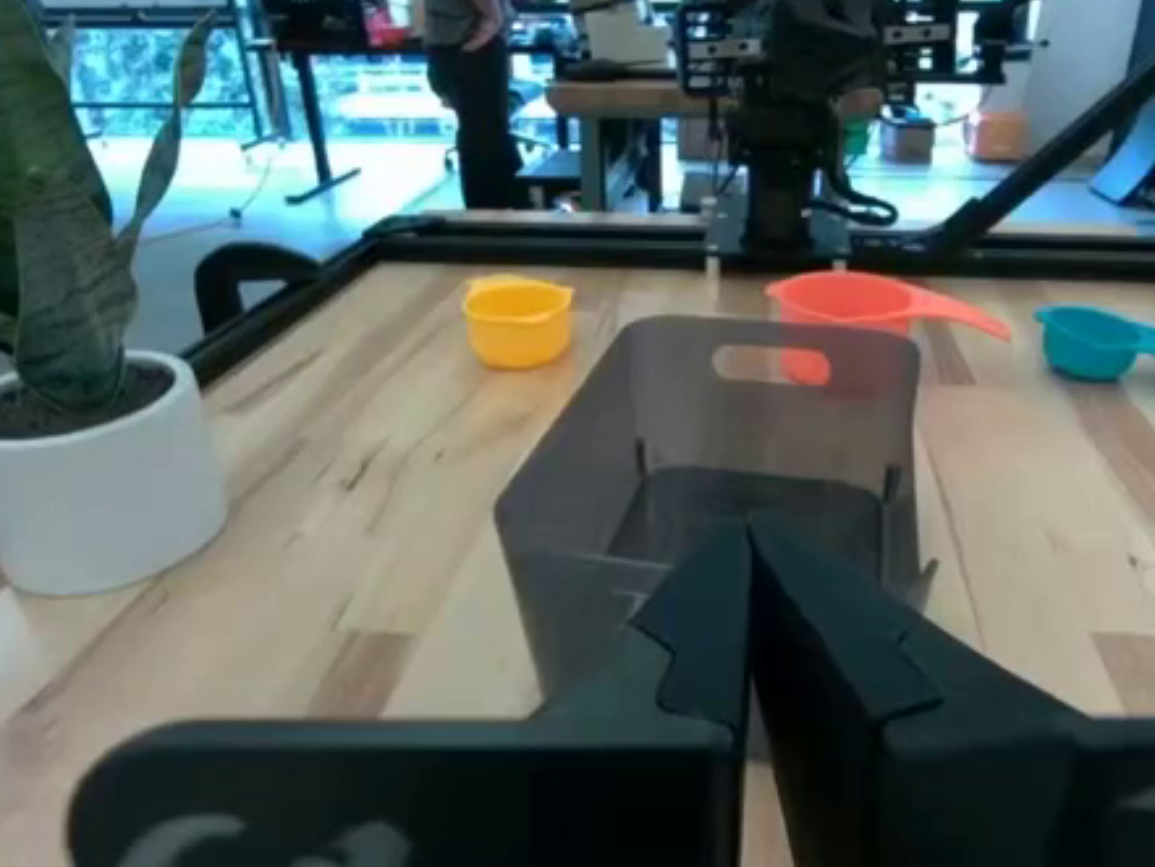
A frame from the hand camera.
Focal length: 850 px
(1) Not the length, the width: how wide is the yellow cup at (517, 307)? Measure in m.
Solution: I'd estimate 0.067 m.
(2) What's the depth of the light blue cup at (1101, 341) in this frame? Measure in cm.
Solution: Roughly 55.7 cm from the viewpoint.
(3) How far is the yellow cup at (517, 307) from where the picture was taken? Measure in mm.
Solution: 596 mm or so.
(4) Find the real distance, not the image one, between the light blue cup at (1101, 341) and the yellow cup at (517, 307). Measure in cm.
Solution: roughly 39.4 cm
